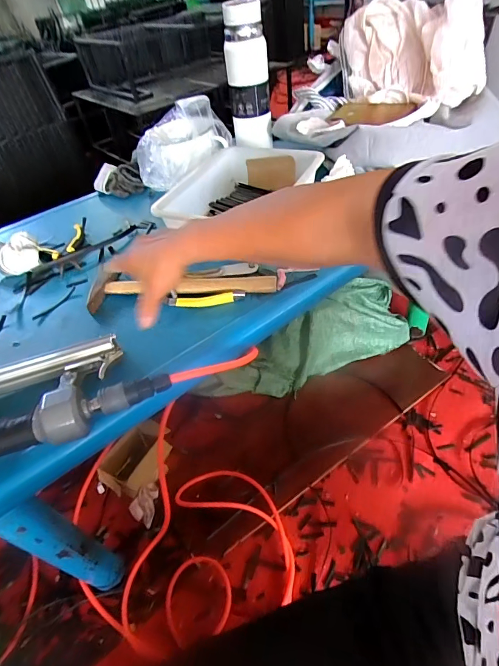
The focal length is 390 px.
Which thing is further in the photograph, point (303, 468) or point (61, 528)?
point (303, 468)

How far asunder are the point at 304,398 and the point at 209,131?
0.615 metres

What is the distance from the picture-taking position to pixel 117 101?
144.0cm

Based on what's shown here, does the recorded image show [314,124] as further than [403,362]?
No

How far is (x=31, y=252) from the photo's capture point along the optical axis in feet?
2.076

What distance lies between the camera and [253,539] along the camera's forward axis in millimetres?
768

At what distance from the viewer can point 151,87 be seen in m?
1.565

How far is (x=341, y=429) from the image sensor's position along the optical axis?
0.895 m

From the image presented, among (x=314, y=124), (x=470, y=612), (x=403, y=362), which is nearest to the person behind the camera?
(x=470, y=612)

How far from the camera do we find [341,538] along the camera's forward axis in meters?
0.757

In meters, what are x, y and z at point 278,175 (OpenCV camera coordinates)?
(0.058, -0.308, 0.752)

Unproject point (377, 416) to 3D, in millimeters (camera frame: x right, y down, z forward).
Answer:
(305, 198, 914)

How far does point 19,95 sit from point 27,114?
0.070 meters

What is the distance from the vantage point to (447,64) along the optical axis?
69.9cm

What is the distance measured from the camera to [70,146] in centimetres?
177.6

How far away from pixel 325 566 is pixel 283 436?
261mm

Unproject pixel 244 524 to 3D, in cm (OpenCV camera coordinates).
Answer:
(-1.1, 39.6, 80.0)

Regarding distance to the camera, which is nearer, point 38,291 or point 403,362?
point 38,291

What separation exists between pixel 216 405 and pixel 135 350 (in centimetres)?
50.7

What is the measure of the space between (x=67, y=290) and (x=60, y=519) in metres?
0.343

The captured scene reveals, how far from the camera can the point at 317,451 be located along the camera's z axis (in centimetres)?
86.7

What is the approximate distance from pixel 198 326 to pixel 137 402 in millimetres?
144

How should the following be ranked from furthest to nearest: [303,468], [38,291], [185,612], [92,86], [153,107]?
[92,86], [153,107], [303,468], [185,612], [38,291]
